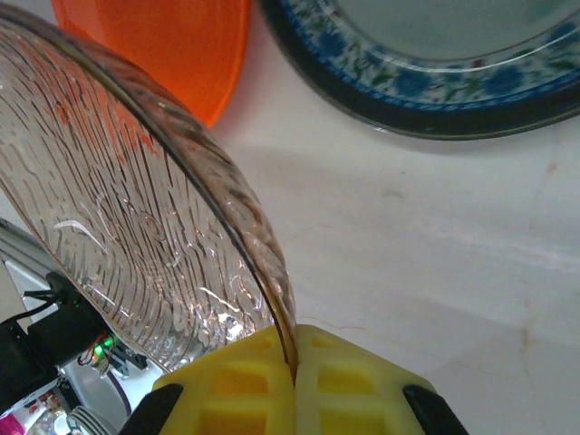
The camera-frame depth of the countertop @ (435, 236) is 15.4 cm.
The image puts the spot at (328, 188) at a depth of 17.6 cm.
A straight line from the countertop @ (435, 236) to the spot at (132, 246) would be 12.9 cm long.
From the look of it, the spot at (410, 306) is 17.6 cm from the camera.
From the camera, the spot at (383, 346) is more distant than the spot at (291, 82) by 3.3 cm.
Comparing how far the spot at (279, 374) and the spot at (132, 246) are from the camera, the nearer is the spot at (279, 374).
